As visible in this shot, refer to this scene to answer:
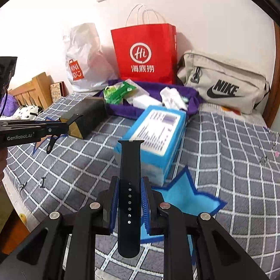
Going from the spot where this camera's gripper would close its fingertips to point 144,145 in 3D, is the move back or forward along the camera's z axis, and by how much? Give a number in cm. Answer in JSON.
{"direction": "forward", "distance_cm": 8.3}

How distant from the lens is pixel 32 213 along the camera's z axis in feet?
0.546

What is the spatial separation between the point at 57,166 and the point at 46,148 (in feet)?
0.301

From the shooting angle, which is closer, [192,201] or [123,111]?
[192,201]

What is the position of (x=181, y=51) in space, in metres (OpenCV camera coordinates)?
(0.182, -0.376, 0.456)

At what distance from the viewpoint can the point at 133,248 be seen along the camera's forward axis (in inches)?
3.36

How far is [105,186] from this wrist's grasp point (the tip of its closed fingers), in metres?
0.113

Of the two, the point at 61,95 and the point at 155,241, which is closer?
the point at 155,241

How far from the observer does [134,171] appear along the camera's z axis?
5.02 inches

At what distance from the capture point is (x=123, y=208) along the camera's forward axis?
0.104 metres

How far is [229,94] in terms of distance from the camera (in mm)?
361

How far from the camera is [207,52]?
1.343 ft

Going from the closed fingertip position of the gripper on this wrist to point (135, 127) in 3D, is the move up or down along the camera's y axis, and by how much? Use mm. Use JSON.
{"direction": "up", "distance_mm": 66}

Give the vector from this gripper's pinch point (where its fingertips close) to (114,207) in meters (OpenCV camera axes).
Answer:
(-0.008, 0.002, -0.047)

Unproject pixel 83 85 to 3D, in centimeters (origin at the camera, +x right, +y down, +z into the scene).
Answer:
(-24.9, -25.0, 52.9)

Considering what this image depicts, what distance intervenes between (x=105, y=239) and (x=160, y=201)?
0.139 metres

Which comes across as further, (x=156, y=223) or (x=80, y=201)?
(x=80, y=201)

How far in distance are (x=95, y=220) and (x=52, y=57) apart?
1070 mm

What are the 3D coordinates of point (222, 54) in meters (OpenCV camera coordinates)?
(0.349, -0.356, 0.386)

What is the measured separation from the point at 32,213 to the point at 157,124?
30.8cm

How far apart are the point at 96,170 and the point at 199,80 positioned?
0.427 metres

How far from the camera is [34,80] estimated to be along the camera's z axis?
2.342ft

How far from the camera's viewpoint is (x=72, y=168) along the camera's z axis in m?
0.251

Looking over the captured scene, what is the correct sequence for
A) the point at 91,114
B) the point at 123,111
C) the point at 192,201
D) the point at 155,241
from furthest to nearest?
the point at 123,111
the point at 91,114
the point at 192,201
the point at 155,241

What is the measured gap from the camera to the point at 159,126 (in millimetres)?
240

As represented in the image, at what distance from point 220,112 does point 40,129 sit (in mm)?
466

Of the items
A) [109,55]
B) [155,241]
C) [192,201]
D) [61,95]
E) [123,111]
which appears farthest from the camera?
[61,95]
